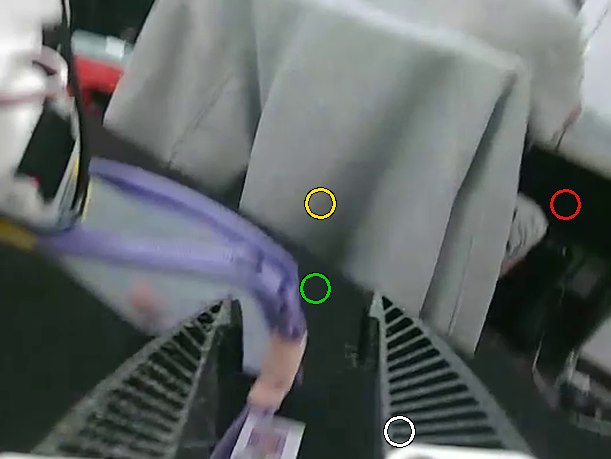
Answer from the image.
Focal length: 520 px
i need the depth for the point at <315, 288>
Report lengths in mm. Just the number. 462
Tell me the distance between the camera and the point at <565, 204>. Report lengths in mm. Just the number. 1360
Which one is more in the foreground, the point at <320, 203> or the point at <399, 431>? point at <399, 431>
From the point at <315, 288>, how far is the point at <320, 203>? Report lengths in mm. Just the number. 224
